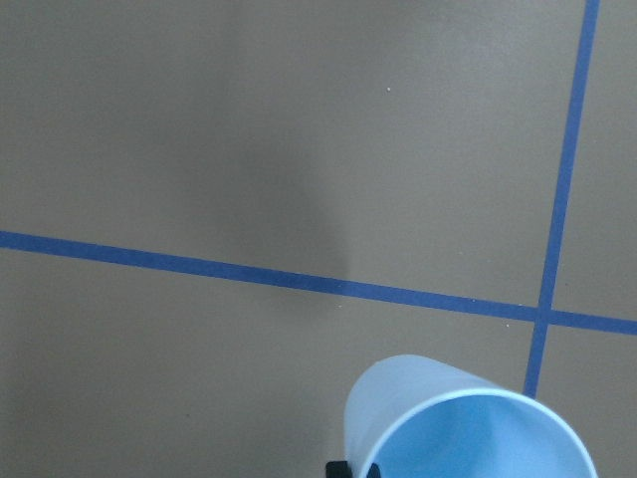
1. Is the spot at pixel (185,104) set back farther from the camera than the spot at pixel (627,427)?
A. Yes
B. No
B.
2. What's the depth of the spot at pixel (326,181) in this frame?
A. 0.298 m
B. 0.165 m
A.
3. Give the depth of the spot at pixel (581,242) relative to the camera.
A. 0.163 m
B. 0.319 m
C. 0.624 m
B.
